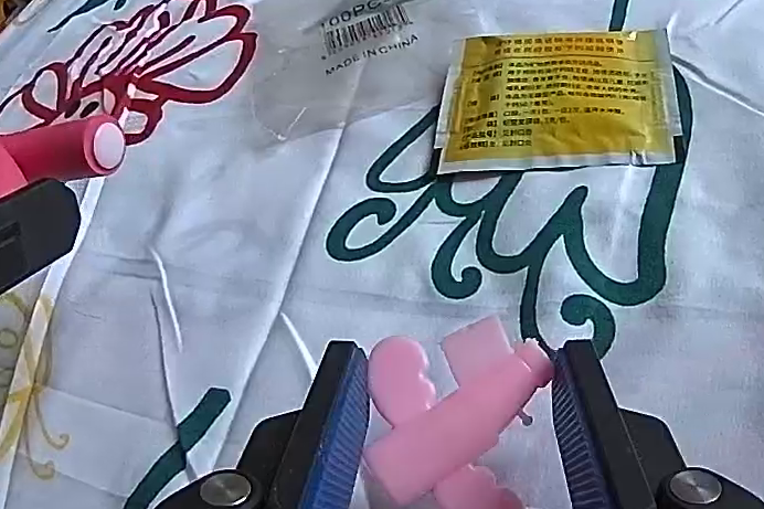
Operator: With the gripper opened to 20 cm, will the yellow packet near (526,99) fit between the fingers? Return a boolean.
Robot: True
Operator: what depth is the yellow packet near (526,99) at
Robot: 0.206 m
